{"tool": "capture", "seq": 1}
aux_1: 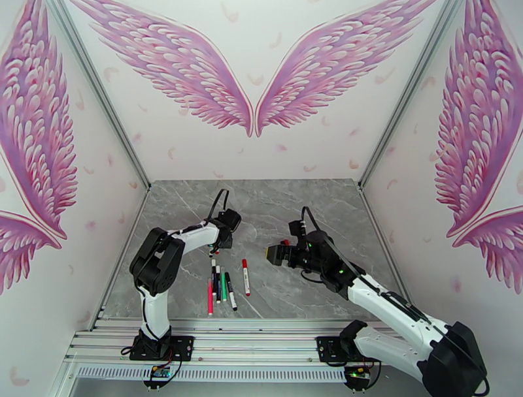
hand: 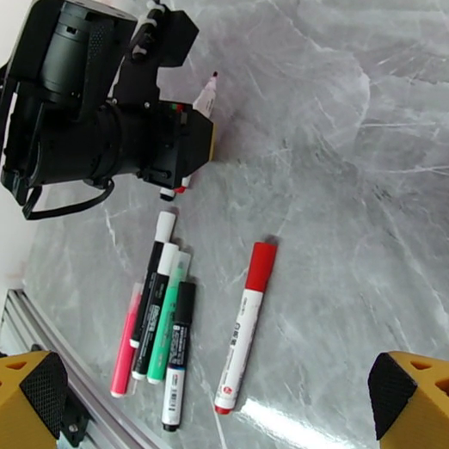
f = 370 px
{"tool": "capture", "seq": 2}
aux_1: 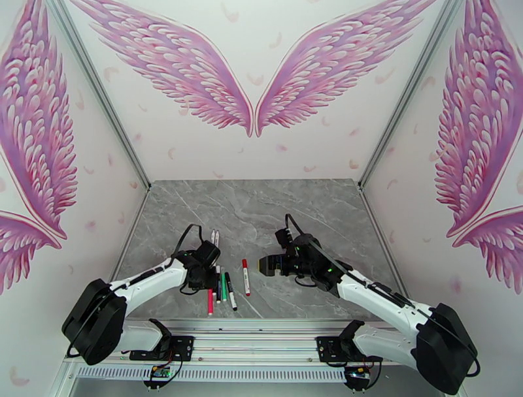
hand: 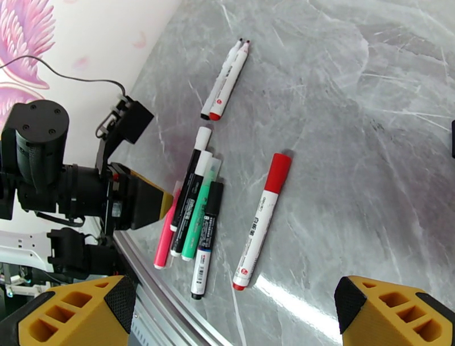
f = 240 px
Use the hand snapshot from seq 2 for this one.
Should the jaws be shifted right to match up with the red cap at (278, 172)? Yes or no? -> Yes
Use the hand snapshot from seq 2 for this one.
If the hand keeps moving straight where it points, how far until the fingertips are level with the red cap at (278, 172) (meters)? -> The red cap at (278, 172): 0.149 m.
